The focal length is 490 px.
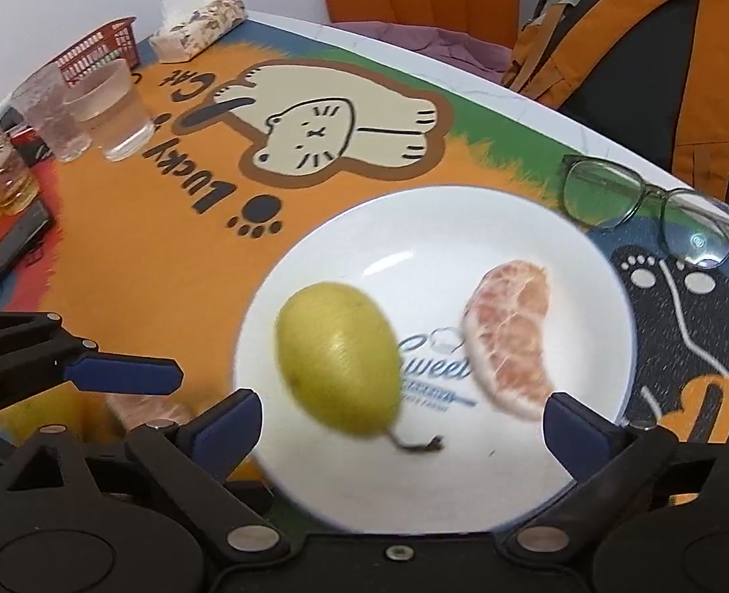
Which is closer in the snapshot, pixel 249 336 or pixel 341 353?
pixel 341 353

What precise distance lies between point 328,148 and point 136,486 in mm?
379

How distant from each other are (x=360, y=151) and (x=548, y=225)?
196 millimetres

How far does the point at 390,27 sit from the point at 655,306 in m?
1.00

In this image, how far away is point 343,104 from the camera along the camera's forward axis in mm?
458

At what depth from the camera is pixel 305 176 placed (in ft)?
1.32

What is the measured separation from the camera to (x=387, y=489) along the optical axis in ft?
0.74

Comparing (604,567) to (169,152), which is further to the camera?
(169,152)

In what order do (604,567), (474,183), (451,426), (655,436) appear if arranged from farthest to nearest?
(474,183) > (451,426) > (655,436) > (604,567)

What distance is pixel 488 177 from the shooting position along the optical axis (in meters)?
0.35

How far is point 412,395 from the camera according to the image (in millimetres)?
259

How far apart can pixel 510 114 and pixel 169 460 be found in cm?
39.8

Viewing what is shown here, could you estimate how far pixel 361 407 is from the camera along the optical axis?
224 millimetres

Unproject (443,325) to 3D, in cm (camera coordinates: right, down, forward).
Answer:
(4.5, 1.7, 27.8)

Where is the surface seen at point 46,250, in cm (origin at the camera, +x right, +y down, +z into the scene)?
(-34.8, -4.6, 45.7)

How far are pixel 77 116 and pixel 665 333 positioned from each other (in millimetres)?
587

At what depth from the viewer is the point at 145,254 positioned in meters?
0.40

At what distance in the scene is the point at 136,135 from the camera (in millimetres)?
514

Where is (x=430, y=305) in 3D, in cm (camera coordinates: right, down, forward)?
(3.9, 0.5, 28.7)

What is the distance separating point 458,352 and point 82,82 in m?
0.53

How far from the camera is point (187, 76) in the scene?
0.62 metres

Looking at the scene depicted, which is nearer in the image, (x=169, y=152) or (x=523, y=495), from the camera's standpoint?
(x=523, y=495)

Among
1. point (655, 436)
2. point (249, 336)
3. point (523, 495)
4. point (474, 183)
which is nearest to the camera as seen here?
point (655, 436)
